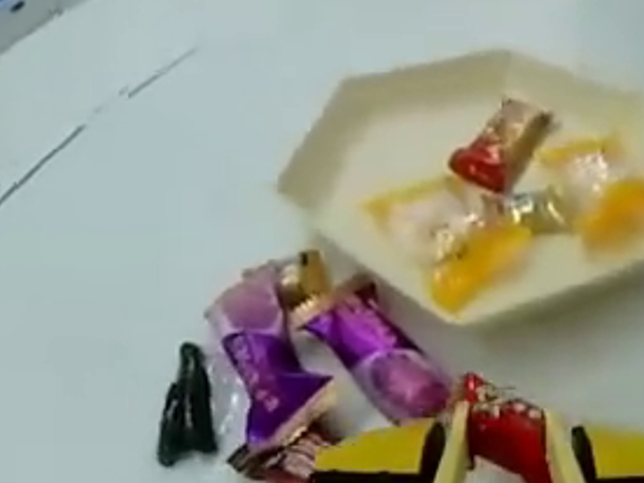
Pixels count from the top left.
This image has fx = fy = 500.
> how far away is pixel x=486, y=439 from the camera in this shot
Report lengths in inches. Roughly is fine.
5 inches
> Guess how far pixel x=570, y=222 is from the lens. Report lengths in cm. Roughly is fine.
21 centimeters
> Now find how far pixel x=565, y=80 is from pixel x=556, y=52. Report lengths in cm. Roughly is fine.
11 centimeters
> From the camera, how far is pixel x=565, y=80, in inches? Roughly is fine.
11 inches
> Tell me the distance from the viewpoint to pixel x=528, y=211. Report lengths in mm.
219 millimeters
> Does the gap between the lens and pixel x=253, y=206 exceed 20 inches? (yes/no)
no
